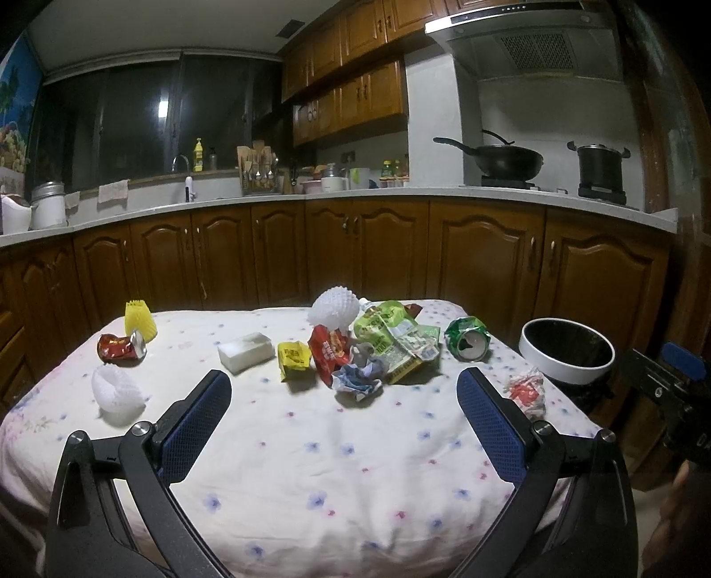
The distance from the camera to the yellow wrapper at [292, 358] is 347 millimetres.
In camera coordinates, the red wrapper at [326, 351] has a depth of 355 millimetres.
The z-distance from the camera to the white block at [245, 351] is 382 millimetres.
